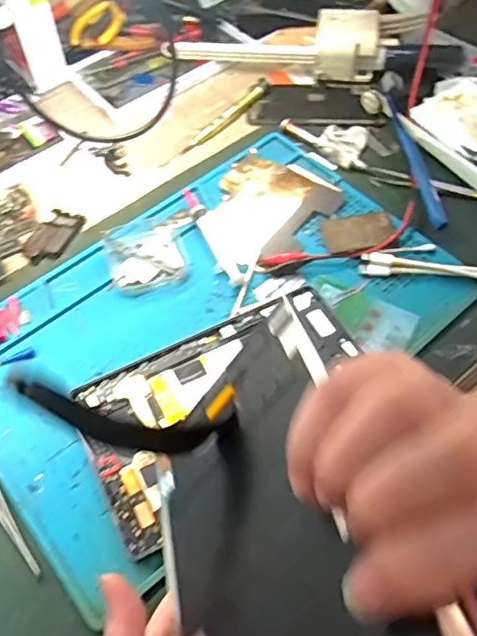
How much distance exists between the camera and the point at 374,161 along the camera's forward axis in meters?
0.55

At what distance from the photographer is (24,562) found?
346 mm

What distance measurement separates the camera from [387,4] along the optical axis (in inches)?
26.18

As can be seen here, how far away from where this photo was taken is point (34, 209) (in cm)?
51.1

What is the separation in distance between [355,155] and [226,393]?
1.077 ft

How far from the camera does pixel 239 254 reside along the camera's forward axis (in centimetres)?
46.9

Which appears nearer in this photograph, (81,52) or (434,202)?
(434,202)

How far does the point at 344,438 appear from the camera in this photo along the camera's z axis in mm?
174

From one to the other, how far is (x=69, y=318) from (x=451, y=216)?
0.33 m

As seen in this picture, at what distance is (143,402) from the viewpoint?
15.74 inches

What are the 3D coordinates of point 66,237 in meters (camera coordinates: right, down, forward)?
(-0.153, -0.071, 0.491)

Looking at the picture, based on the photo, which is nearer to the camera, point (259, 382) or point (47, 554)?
point (259, 382)

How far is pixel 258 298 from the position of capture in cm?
45.5

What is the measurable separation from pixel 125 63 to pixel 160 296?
12.60 inches

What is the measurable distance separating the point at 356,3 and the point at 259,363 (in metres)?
0.56

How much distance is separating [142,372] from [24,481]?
110 millimetres

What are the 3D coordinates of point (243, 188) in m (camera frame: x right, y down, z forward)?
(0.004, -0.118, 0.517)

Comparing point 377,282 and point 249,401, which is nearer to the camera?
point 249,401

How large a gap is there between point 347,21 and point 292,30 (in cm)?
6.7

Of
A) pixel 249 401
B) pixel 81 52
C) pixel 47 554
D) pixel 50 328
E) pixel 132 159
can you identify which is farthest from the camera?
pixel 81 52

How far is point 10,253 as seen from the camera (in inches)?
19.12

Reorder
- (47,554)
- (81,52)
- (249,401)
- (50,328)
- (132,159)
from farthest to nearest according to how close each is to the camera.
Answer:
(81,52) → (132,159) → (50,328) → (47,554) → (249,401)

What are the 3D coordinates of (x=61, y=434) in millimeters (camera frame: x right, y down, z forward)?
(-126, 82, 392)
